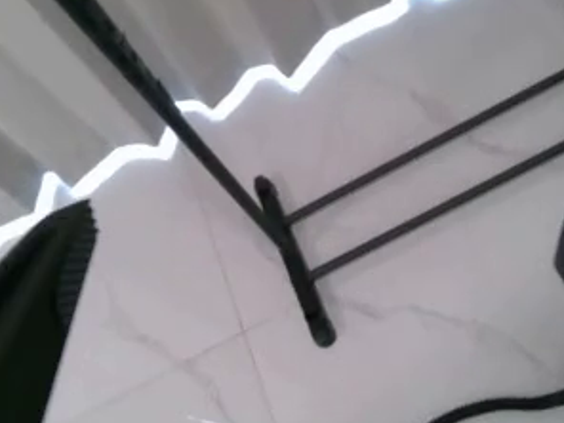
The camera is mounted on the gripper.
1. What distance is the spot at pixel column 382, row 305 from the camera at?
Around 1.12 m
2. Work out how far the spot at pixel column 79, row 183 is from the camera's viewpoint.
Around 1.49 m
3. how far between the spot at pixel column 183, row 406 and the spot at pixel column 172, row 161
Around 0.57 m
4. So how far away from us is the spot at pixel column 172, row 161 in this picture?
Around 1.45 m
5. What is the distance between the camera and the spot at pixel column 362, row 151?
Around 1.29 m
